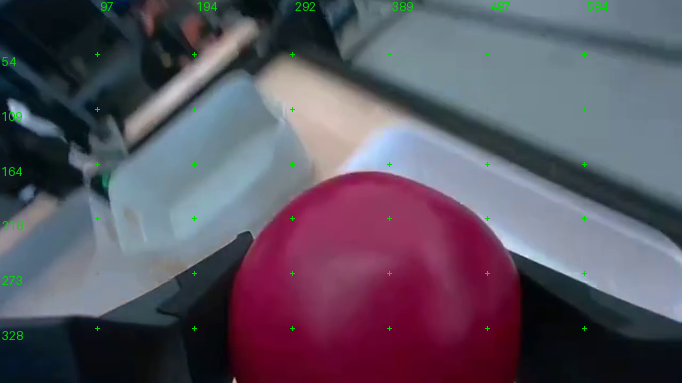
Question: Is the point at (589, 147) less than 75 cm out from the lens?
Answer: Nope

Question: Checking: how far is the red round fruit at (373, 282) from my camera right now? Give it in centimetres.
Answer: Around 5.9 cm

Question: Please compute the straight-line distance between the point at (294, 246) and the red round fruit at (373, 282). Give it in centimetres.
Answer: Around 1.6 cm

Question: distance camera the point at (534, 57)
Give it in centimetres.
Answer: Around 147.5 cm

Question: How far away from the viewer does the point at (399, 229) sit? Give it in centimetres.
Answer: Around 6.4 cm

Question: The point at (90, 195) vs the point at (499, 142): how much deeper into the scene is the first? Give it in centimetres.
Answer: Around 17.0 cm

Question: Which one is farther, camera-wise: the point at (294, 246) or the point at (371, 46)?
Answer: The point at (371, 46)

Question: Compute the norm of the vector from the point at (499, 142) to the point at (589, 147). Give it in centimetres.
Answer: Around 113.2 cm

